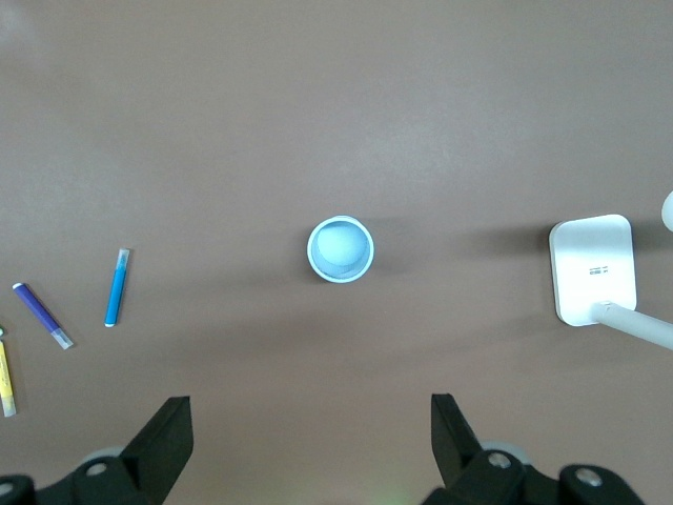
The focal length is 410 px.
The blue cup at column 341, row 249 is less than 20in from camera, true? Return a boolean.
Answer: false
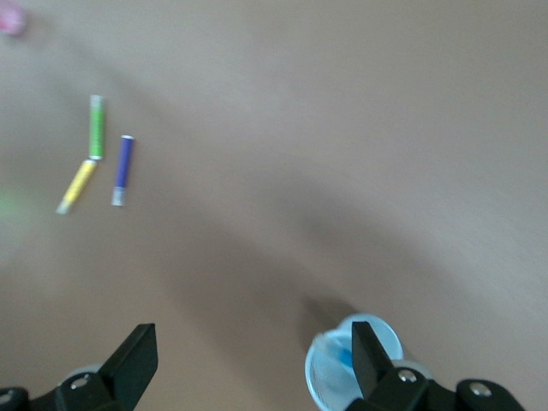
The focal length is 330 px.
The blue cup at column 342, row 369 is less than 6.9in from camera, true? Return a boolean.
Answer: false
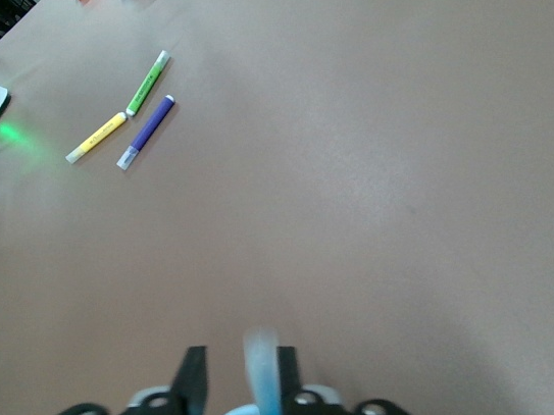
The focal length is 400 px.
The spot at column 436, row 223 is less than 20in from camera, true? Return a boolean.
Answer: true
